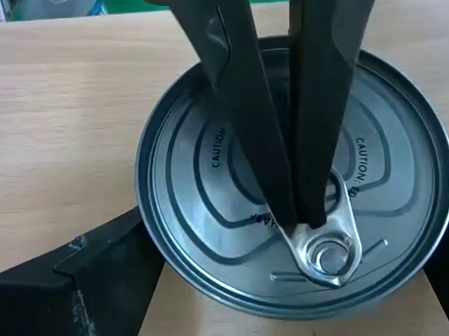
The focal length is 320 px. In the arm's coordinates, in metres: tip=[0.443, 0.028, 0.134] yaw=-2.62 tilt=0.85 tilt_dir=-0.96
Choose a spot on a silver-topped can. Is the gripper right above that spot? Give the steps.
Silver-topped can: at (238, 196)
Going straight down, the gripper lands at: (297, 214)
Offset right in the picture ≈ -0.016 m
Offset up in the picture ≈ -0.002 m
Picture right, in the arm's axes = (cos(yaw), sin(yaw)) = (cos(-2.62), sin(-2.62)) = (-0.867, -0.498)
Picture up, in the arm's axes = (-sin(yaw), cos(yaw)) = (0.498, -0.867)
Move = offset right × picture right + offset up × picture up = -0.016 × (-0.867, -0.498) + (-0.002) × (0.498, -0.867) = (0.013, 0.010) m
Goal = tip + move = (0.443, 0.028) + (0.013, 0.010) = (0.456, 0.038) m
Length of the move = √(0.013² + 0.010²) = 0.016 m
Lined up (within 0.02 m)? 0.016 < 0.02, so yes
